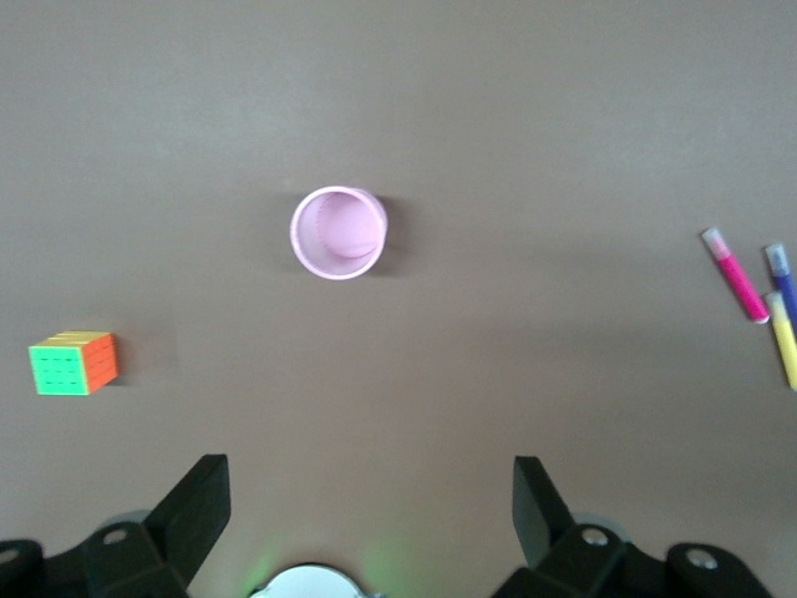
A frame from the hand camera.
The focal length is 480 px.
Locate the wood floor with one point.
I can't spot any wood floor.

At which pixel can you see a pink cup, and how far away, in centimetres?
(340, 234), 55.2 centimeters

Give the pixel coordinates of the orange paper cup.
I can't find the orange paper cup in this picture.

